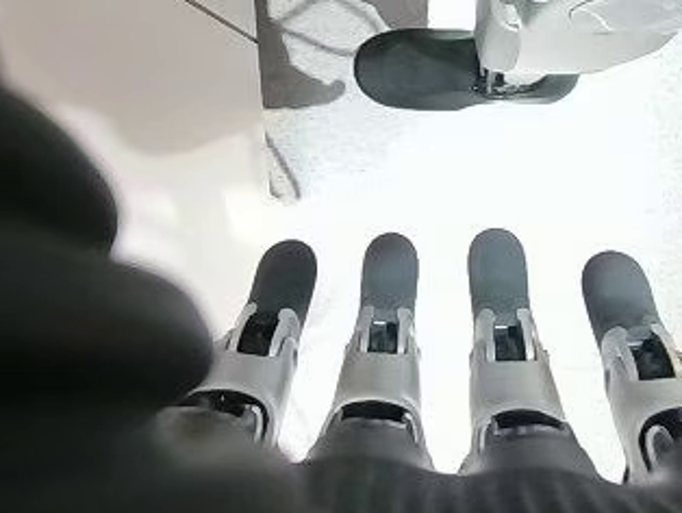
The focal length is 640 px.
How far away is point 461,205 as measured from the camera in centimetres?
55.1

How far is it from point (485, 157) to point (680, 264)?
7.58 inches

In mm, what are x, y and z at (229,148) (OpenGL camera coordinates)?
(-66, 64, -391)

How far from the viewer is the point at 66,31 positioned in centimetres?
21.6

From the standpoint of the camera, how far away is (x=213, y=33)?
0.369 metres

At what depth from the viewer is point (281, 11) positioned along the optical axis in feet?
1.752

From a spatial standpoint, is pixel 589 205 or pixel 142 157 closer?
pixel 142 157

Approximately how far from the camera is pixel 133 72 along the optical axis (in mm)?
267

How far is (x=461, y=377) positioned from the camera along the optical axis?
1.882ft

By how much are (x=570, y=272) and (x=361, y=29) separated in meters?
0.272

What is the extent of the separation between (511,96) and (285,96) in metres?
0.186

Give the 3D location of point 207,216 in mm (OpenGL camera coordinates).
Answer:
(-71, 21, -352)

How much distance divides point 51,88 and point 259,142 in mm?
256

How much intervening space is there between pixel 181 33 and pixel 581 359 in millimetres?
428

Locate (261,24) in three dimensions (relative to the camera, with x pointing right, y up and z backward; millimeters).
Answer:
(-64, 189, -536)

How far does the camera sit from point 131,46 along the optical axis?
10.42 inches

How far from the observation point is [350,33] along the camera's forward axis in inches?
21.05

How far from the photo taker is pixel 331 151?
0.551m

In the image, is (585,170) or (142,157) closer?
(142,157)

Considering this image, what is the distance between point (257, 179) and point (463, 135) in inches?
7.54
